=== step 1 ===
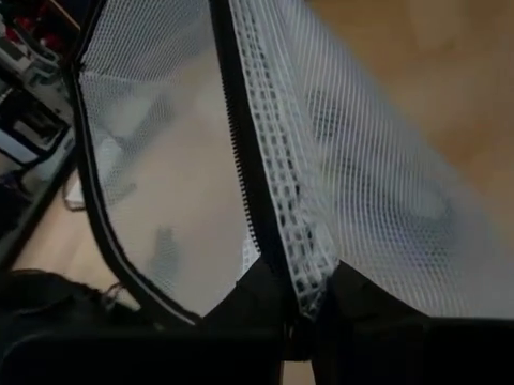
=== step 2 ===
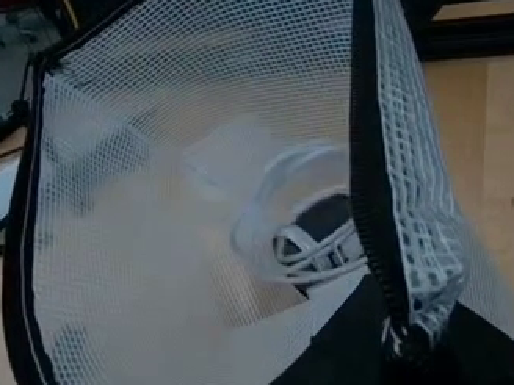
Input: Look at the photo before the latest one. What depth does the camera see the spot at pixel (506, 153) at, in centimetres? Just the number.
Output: 22.4
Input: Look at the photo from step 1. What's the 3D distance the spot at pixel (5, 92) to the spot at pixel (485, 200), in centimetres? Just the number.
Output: 388.7
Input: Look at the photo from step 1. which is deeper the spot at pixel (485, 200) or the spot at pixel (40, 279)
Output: spot at pixel (40, 279)
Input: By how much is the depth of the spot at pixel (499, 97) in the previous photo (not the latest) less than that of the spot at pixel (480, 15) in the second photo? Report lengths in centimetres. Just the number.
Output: 36.6
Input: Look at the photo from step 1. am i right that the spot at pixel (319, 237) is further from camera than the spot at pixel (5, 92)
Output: no
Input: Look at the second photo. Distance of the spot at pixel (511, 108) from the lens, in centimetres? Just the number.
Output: 44.4
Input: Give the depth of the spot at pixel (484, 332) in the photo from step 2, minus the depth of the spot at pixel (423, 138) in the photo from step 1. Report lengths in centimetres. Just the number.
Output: -19.7
